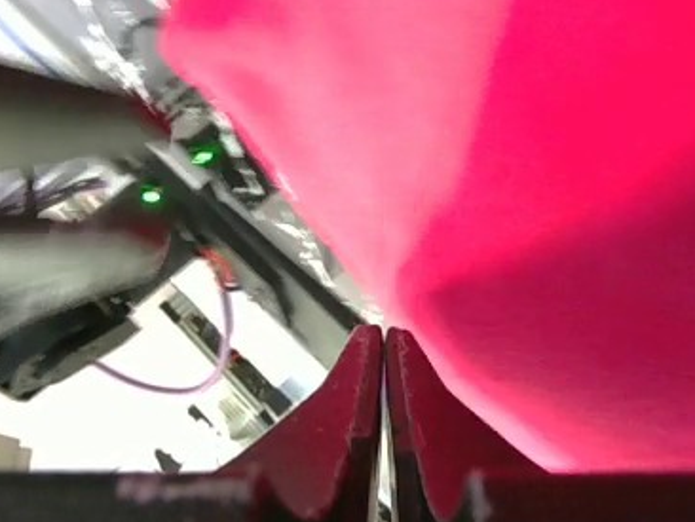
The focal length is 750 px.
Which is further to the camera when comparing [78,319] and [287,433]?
[78,319]

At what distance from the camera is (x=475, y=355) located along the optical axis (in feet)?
0.468

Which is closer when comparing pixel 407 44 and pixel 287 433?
pixel 287 433

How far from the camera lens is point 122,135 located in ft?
0.445

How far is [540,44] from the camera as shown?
94 mm

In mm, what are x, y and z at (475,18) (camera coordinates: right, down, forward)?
(17, -33, 99)

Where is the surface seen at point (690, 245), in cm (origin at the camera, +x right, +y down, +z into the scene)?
(4.5, -0.2, 9.5)

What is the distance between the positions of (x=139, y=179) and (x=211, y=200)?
0.204 feet

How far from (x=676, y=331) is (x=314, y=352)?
38.7 cm

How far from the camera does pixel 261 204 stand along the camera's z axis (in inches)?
13.51

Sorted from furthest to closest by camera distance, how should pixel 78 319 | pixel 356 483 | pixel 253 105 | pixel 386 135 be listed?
pixel 78 319 → pixel 253 105 → pixel 386 135 → pixel 356 483

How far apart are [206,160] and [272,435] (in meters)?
0.294

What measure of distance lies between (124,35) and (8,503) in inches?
12.54

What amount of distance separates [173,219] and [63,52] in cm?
12.9

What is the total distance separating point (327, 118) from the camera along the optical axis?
0.140 meters

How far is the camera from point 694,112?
8.4 cm

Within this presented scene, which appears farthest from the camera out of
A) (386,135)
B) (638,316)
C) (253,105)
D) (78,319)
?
(78,319)

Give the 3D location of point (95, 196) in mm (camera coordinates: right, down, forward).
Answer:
(-150, -39, 453)

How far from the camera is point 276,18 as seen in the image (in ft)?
0.431

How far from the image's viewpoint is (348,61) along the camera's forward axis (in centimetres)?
12.5

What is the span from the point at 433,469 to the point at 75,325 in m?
0.383

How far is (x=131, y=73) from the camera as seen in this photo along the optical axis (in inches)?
14.31
